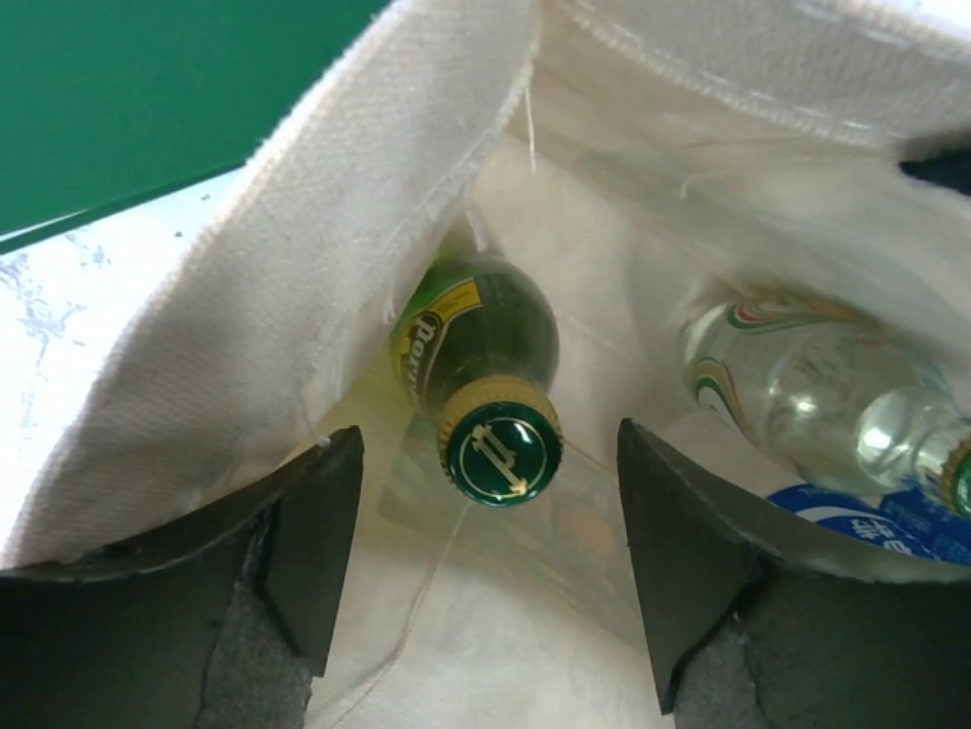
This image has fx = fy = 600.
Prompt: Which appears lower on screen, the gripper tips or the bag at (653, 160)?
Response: The gripper tips.

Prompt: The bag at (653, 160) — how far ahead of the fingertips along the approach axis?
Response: 11.3 centimeters.

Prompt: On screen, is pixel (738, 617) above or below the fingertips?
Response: Below.

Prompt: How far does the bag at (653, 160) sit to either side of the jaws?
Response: 5.9 centimeters right.

